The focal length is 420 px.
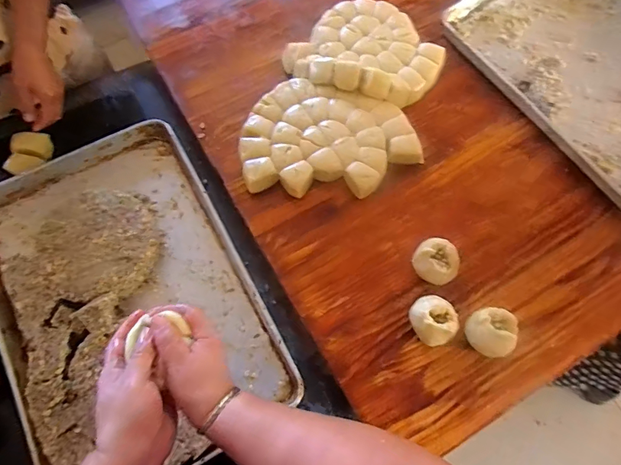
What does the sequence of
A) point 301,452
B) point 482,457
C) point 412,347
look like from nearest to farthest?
point 301,452 < point 412,347 < point 482,457

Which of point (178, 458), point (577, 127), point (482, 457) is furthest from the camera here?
point (482, 457)

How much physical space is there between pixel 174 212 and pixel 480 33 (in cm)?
76.7

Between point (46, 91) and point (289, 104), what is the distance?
43.0cm

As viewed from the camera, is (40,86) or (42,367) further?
(40,86)

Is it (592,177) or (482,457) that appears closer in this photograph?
(592,177)

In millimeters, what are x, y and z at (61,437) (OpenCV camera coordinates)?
(-372, 307, 615)

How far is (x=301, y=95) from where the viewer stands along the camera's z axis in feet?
2.716

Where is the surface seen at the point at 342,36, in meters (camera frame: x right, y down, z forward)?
(0.067, -0.406, 0.873)

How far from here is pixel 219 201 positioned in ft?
2.671

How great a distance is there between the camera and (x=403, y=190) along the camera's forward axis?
0.787m

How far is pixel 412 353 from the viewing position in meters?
0.680

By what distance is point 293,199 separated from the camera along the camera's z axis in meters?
0.776

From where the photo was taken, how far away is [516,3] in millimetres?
949

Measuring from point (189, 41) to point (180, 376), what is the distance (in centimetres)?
75.3

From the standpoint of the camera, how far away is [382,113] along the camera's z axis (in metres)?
0.798

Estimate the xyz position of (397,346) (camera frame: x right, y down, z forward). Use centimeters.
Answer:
(14.3, 18.8, 68.4)

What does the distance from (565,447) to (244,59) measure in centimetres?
146.9

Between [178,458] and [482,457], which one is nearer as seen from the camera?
[178,458]

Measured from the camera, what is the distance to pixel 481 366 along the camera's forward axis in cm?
67.2

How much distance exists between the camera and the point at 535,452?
1.295 m

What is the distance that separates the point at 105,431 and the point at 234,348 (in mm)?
346

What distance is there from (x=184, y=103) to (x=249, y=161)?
22.0cm
